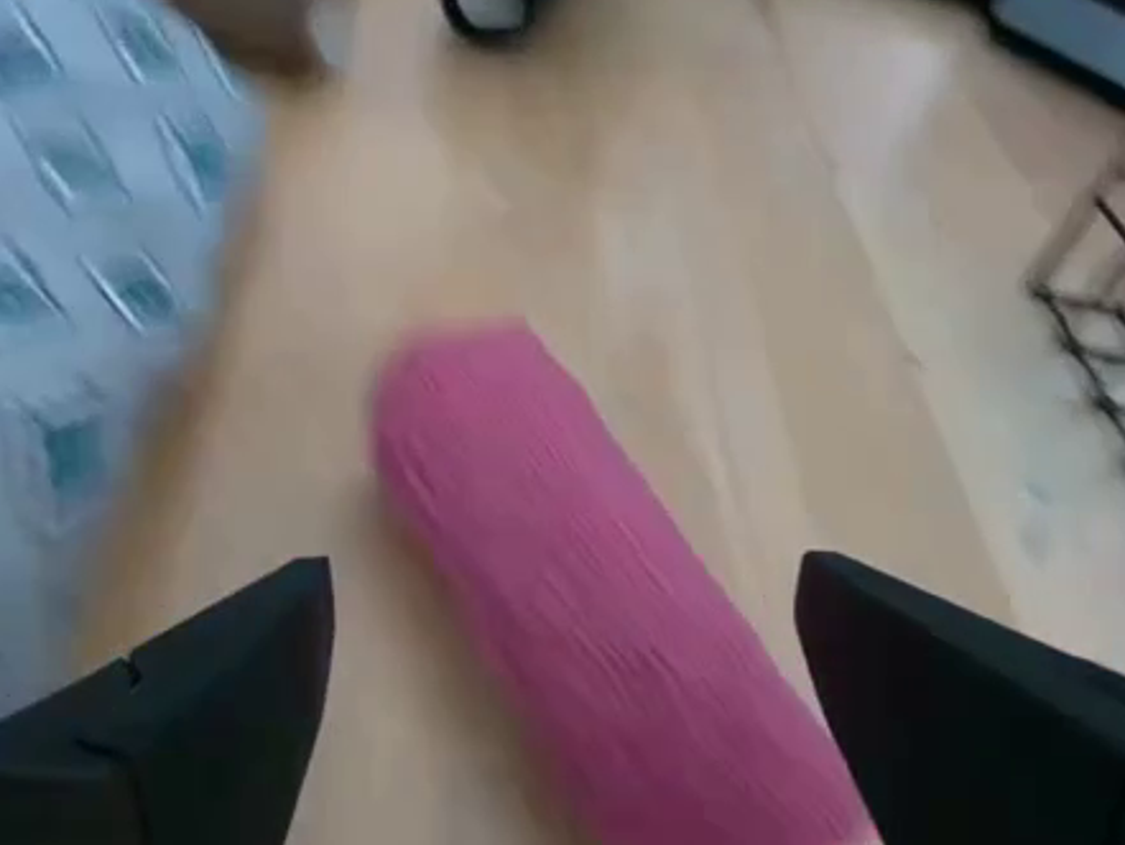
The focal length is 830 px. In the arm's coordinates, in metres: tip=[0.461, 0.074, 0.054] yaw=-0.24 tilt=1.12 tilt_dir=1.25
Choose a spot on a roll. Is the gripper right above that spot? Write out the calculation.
Roll: pixel (595, 596)
Where the gripper would land: (527, 673)
Error right in the picture ≈ 0.009 m
Error up in the picture ≈ 0.007 m
Picture right, in the arm's axes = (cos(yaw), sin(yaw)) = (cos(-0.24), sin(-0.24)) = (0.971, -0.238)
Picture up, in the arm's axes = (-sin(yaw), cos(yaw)) = (0.238, 0.971)
Move = error right × picture right + error up × picture up = 0.009 × (0.971, -0.238) + 0.007 × (0.238, 0.971) = (0.010, 0.005) m
Target = tip + move = (0.461, 0.074) + (0.010, 0.005) = (0.471, 0.079) m
Length of the move = √(0.010² + 0.005²) = 0.011 m
Lined up (within 0.02 m)? 0.011 < 0.02, so yes
